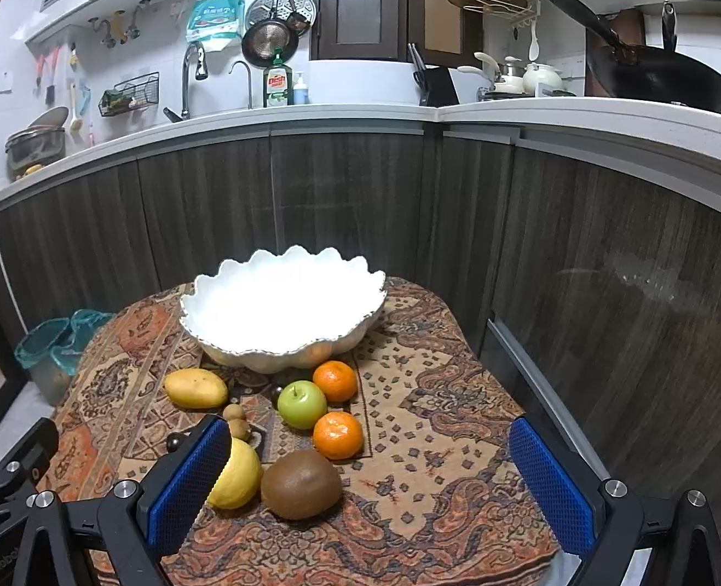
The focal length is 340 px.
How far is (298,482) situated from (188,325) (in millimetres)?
256

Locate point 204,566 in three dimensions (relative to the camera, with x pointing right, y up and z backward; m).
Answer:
(-0.122, -0.204, -0.173)

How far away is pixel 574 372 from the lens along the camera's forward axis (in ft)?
1.207

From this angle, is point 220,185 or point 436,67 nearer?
point 220,185

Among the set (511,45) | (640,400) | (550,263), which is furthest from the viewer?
(511,45)

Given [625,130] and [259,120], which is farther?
[259,120]

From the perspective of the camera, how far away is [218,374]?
38.7 cm

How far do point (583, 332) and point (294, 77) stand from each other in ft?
4.264

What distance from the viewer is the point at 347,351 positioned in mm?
397

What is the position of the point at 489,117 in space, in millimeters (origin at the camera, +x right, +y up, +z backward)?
(223, 315, -511)

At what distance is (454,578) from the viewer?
17.3 centimetres

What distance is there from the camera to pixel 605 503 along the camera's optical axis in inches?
2.06

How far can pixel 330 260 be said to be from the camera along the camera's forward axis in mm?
557

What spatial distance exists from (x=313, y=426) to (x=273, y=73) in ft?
4.126

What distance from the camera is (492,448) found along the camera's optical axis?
0.927 ft

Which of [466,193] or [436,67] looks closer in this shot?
[466,193]

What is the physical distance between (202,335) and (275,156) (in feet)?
1.894

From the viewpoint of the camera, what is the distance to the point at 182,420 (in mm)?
316

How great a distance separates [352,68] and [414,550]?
1.478 metres

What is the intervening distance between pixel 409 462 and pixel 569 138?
42.5 cm

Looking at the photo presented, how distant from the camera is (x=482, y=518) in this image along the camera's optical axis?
0.713ft

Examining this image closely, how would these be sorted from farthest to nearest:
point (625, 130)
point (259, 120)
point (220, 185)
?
point (220, 185) → point (259, 120) → point (625, 130)

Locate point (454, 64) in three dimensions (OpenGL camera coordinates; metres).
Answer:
(0.412, 1.051, -1.248)
